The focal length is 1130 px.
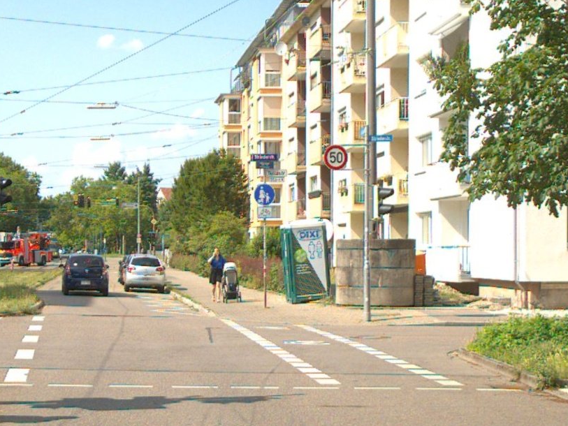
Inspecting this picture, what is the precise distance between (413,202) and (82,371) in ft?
99.5

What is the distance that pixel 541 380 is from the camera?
43.1 ft

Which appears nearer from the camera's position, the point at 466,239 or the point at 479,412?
the point at 479,412

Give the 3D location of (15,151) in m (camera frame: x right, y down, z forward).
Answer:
(-6.53, -1.42, 27.09)

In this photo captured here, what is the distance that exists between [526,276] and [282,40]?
43.3 metres

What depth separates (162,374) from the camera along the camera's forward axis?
14.0 metres

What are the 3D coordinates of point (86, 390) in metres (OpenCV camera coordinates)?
(-2.16, 1.85, 12.20)

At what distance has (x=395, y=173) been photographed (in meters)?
47.8

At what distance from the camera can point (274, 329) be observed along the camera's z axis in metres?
23.7

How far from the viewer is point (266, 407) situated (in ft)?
35.8

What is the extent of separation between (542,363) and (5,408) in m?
6.17

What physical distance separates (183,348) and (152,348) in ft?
2.28

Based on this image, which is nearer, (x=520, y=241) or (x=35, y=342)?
(x=35, y=342)

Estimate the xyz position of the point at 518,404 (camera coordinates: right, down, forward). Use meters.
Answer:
(2.35, 1.84, 11.51)

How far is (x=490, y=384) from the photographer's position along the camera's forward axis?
43.9ft

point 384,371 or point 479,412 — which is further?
point 384,371

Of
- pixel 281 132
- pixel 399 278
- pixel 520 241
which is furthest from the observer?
pixel 281 132

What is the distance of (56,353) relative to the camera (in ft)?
54.3

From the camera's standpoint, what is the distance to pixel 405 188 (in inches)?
1879

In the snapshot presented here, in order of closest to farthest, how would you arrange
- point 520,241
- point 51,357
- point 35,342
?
point 51,357 → point 35,342 → point 520,241

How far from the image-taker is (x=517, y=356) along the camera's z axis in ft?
49.5

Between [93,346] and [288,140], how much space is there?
5610 centimetres

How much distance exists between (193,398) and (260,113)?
65.1 m
